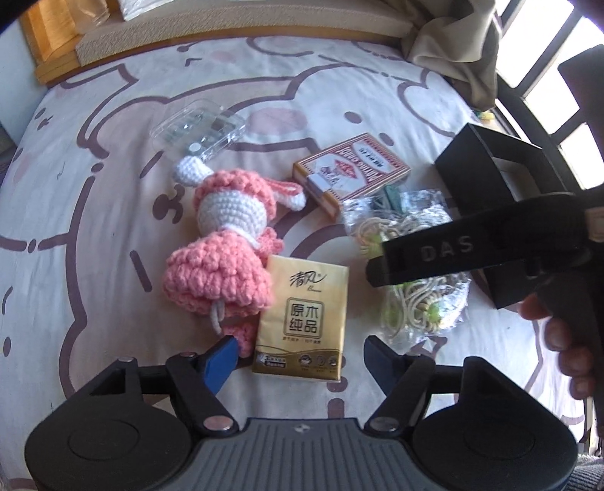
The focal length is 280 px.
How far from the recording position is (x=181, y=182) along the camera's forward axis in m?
0.182

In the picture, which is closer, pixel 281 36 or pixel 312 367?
pixel 312 367

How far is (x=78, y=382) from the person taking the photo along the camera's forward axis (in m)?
0.150

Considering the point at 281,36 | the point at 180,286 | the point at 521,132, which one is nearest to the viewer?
the point at 180,286

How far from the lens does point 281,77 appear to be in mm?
280

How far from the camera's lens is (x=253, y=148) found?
23.4 cm

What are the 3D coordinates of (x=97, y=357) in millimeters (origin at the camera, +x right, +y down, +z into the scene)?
(-148, 60, 159)

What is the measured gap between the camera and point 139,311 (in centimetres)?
17.5

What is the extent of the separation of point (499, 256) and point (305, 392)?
14.5 cm

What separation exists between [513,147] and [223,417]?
16.05 inches

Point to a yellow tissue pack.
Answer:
[302,314]

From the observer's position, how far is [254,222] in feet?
0.555

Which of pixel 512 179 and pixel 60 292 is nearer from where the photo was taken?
pixel 60 292

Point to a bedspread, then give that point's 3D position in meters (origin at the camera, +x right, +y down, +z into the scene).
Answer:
(113,189), at (-0.165, -0.076, 0.200)

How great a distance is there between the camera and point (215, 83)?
0.861 ft

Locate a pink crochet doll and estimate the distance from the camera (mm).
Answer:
(223,242), 148 mm

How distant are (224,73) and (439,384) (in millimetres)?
369

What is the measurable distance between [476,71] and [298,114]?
0.426 meters

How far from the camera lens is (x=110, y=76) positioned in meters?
0.252

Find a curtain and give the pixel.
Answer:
(453, 49)

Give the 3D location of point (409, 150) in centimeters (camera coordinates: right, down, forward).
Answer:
(11.8, -13.6, 27.0)
